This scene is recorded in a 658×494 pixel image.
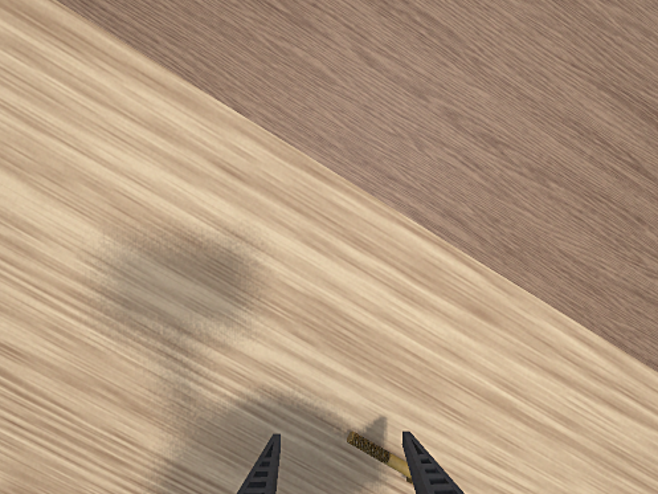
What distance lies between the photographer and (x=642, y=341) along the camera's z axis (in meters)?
1.165

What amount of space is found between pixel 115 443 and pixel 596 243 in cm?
128.7

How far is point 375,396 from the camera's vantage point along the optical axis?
181mm

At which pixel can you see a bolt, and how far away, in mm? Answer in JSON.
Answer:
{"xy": [380, 454], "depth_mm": 177}

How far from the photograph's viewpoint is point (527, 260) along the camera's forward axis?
112.9 centimetres

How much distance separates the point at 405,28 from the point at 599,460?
109.6 centimetres

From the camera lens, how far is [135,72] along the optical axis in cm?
16.2

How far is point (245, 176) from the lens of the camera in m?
0.168

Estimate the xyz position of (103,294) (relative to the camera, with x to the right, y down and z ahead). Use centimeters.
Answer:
(-10.2, 2.2, 17.2)

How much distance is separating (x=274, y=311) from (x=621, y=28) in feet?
4.369

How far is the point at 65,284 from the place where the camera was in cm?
17.1

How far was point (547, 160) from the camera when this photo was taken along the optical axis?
1098mm

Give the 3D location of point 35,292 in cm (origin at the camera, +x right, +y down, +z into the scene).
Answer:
(-13.3, 2.1, 17.1)

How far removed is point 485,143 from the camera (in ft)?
3.571

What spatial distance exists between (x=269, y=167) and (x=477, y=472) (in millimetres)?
176
